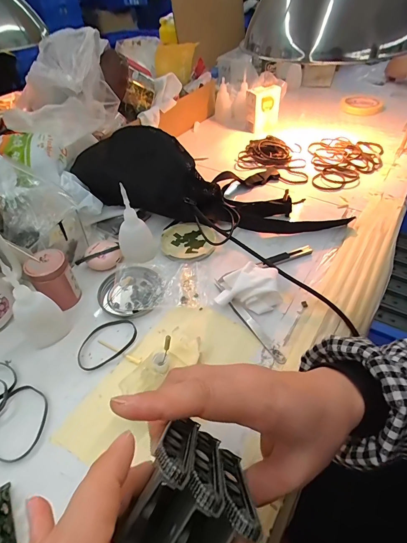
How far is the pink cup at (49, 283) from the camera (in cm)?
37.7
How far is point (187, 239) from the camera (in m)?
0.450
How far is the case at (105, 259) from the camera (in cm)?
43.2
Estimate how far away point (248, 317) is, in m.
0.360
